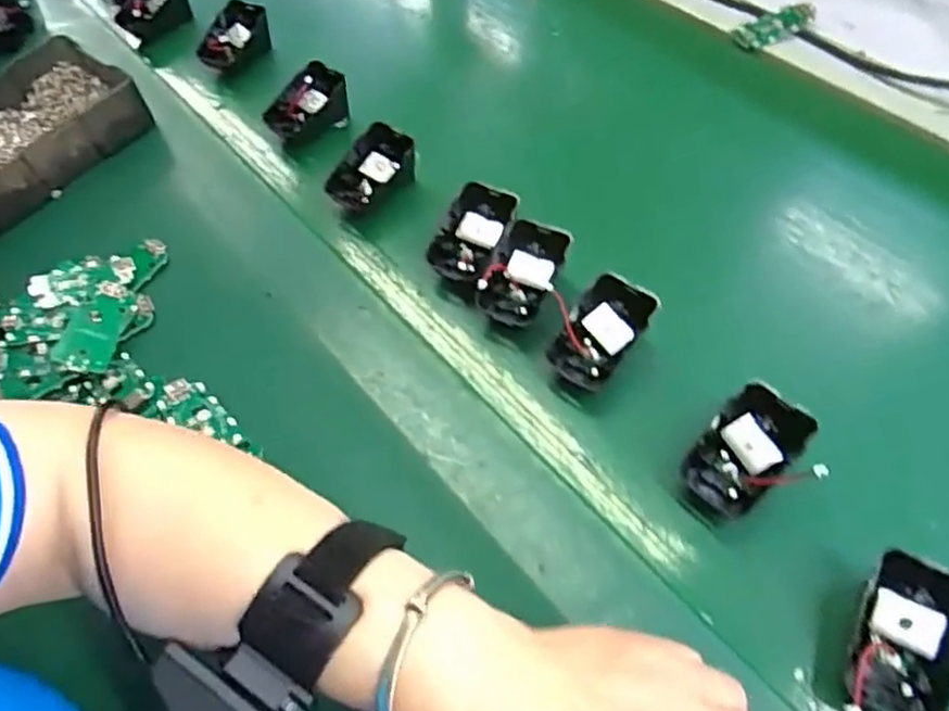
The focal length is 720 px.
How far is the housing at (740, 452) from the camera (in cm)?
38.7
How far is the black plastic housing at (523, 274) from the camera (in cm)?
47.1
